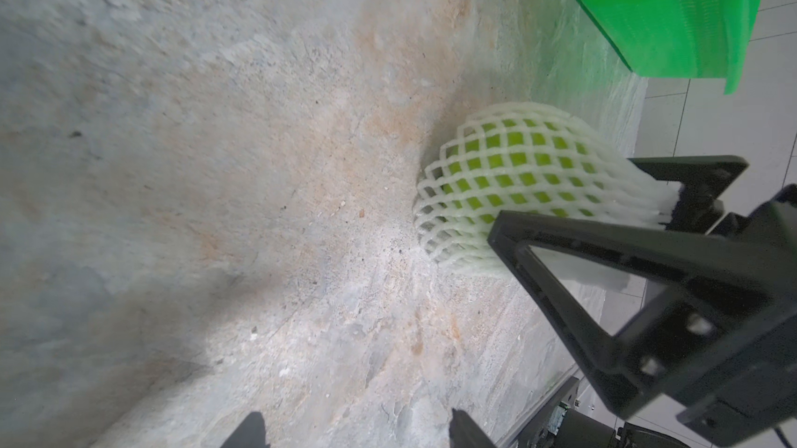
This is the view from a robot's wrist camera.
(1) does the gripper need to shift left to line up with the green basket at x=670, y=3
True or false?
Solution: False
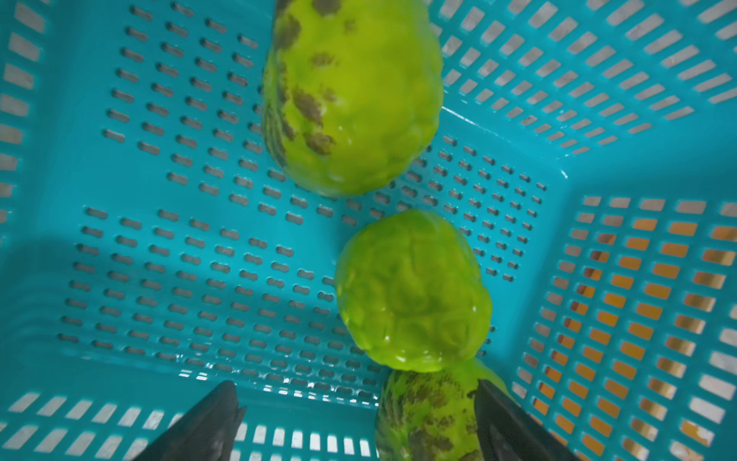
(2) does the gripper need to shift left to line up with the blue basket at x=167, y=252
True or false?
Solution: True
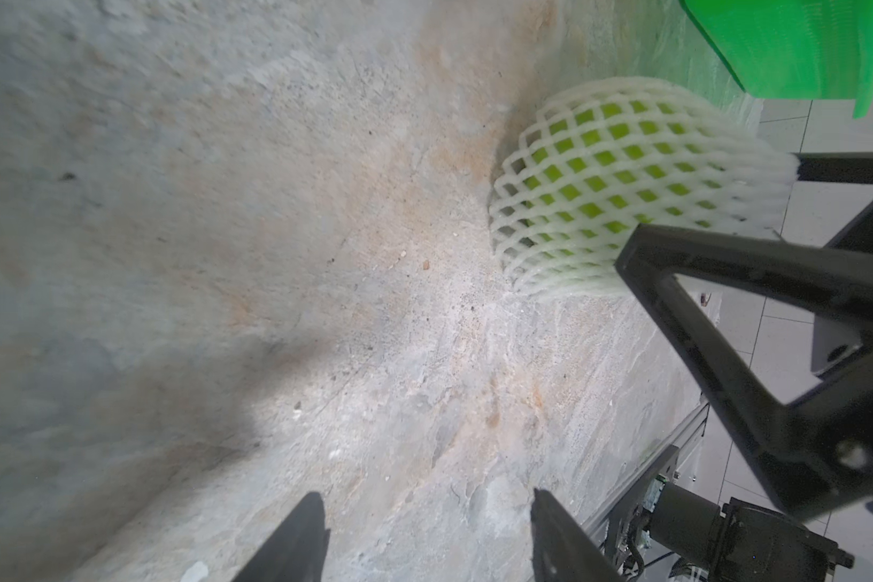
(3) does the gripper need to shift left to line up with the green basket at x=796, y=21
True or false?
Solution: False
